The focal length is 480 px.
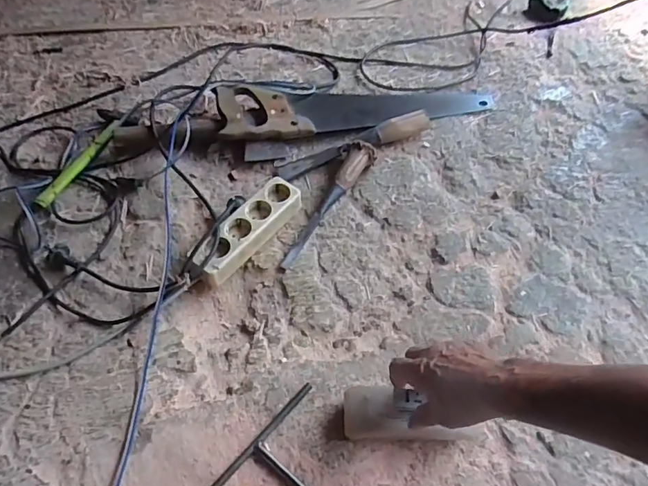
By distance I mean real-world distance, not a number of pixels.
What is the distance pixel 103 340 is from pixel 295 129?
0.464 m

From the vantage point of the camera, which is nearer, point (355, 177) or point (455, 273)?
point (455, 273)

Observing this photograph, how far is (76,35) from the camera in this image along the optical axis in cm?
107.6

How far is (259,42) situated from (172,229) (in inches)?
20.42

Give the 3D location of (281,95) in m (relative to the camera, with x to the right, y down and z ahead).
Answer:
(-0.078, -0.263, 0.886)

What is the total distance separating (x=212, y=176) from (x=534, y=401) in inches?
24.82

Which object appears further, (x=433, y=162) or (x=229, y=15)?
(x=229, y=15)

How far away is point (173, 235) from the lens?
74.9 cm

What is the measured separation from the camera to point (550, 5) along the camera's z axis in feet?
3.575

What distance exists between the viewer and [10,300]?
0.665 meters

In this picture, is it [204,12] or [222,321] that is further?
[204,12]

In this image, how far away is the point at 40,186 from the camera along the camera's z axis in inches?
31.04

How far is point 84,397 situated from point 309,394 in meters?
0.281

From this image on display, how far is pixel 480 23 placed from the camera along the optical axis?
1.092 meters

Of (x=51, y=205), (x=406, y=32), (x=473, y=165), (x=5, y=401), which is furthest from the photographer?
(x=406, y=32)

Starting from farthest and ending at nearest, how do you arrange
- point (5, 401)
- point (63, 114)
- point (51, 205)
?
point (63, 114) → point (51, 205) → point (5, 401)

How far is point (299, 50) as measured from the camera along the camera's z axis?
104.3 centimetres

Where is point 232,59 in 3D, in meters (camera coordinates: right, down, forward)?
(-0.191, -0.375, 1.016)

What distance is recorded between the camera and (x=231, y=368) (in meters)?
0.620

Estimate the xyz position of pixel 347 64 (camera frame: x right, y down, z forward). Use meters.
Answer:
(0.048, -0.365, 1.018)

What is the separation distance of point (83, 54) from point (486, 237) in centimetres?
89.9

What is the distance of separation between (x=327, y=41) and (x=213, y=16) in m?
0.274

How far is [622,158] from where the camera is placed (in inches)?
33.38
